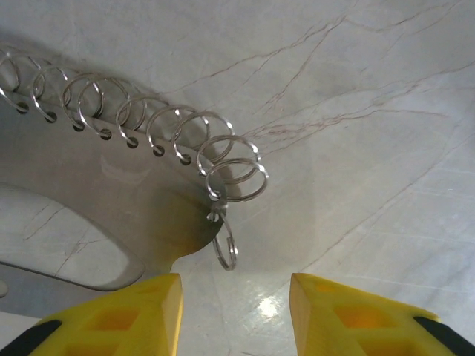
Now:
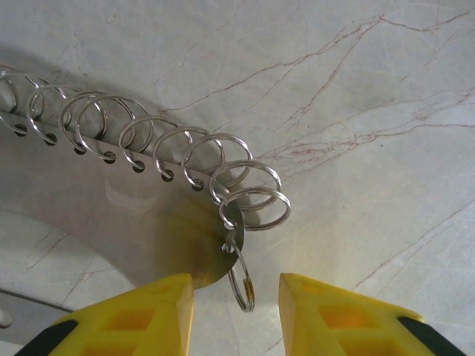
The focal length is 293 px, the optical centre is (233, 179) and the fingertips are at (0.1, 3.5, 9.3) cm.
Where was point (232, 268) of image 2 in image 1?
[216, 235]
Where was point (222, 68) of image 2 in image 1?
[207, 57]
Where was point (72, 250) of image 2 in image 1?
[67, 221]
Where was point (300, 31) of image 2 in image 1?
[275, 27]
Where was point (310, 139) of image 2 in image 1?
[285, 121]
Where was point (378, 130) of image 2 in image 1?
[343, 114]
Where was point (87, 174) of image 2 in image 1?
[85, 150]
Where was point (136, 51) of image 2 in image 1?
[131, 40]
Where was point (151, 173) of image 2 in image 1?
[144, 149]
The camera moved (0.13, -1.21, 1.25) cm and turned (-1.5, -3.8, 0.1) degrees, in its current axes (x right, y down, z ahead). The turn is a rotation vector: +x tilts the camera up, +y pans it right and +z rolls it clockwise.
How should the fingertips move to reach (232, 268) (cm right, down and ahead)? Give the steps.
Match in image 1: (216, 235)
Lens distortion: small
Corrected for the turn = (216, 235) rotated by (1.5, 3.8, -0.1) degrees = (236, 227)
Shift in y = 227 - 268 = -41 px
Pixels from centre = 227 - 179 = 48 px
Depth = (focal length × move down - pixels from centre × move ahead) / shift = (293 × (-1.21) - 48 × 1.25) / (-41) = (-354.53 - 60) / (-41) = -414.53 / (-41) = 10.1 cm
Right of the camera = (x - centre x) × depth / focal length = (232 - 233) × 10.1 / 293 = 0.0 cm
Down from the camera = (y - centre y) × depth / focal length = (268 - 179) × 10.1 / 293 = 3.1 cm
From the fingertips = (right, down, depth) - fingertips = (0.0, 3.1, 10.1) - (0.1, 3.5, 9.3) = (-0.1, -0.4, 0.8) cm
If I closed now, would that point be between the fingertips? maybe
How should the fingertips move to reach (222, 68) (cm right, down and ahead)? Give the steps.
Match in image 1: (207, 57)
Lens distortion: small
Corrected for the turn = (207, 57) rotated by (1.5, 3.8, -0.1) degrees = (226, 48)
Shift in y = 48 - 68 = -20 px
Pixels from centre = 48 - 179 = -131 px
Depth = (focal length × move down - pixels from centre × move ahead) / shift = (293 × (-1.21) - (-131) × 1.25) / (-20) = (-354.53 - (-163.75)) / (-20) = -190.78 / (-20) = 9.5 cm
Right of the camera = (x - centre x) × depth / focal length = (222 - 233) × 9.5 / 293 = -0.4 cm
Down from the camera = (y - centre y) × depth / focal length = (68 - 179) × 9.5 / 293 = -3.6 cm
From the fingertips = (right, down, depth) - fingertips = (-0.4, -3.6, 9.5) - (0.1, 3.5, 9.3) = (-0.5, -7.1, 0.2) cm
If I closed now, would that point be between the fingertips? no
